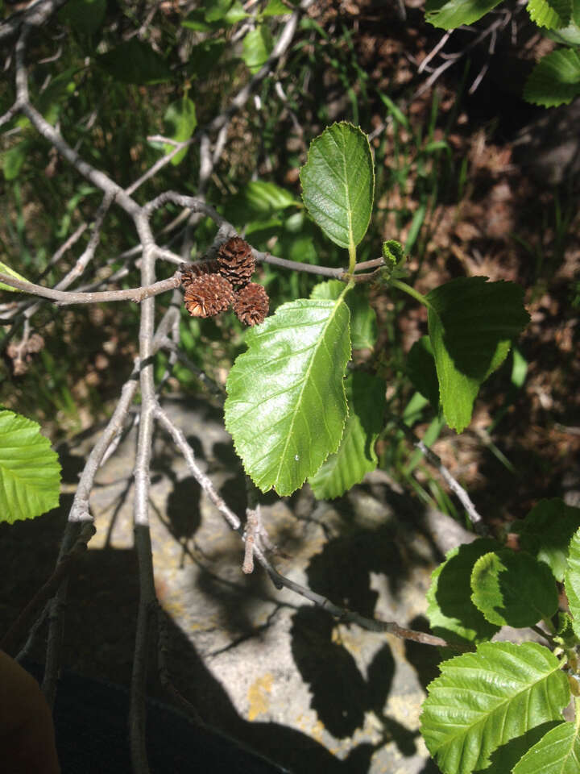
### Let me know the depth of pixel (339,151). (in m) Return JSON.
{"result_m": 0.191}

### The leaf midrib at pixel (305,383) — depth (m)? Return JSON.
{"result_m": 0.188}

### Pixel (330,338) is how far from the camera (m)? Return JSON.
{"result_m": 0.188}

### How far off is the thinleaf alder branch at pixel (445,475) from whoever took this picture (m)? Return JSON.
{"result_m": 0.265}

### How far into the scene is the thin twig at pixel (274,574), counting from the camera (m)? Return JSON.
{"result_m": 0.219}

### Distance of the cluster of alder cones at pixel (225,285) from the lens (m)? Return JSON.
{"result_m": 0.192}

